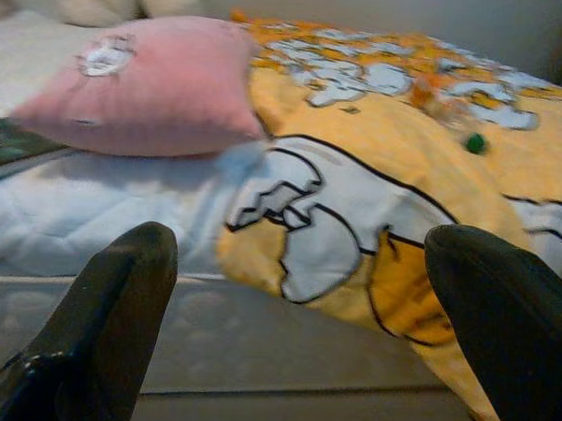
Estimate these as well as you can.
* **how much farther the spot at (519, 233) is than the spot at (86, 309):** 362 mm.
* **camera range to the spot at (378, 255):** 437 mm.
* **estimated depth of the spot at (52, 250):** 415 mm.
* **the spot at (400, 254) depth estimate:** 438 mm.
